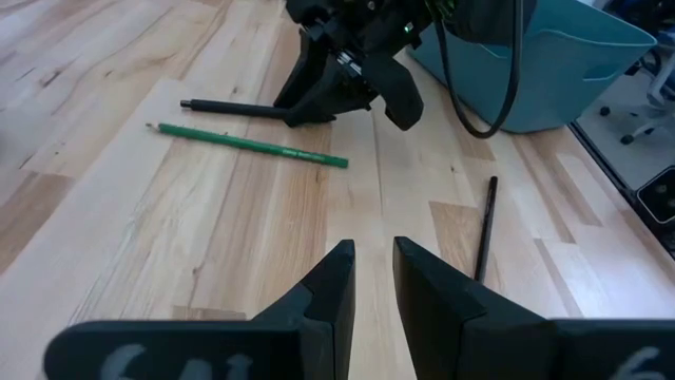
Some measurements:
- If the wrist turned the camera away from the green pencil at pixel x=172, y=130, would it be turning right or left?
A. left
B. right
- B
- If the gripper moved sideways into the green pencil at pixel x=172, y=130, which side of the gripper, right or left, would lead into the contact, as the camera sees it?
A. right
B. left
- B
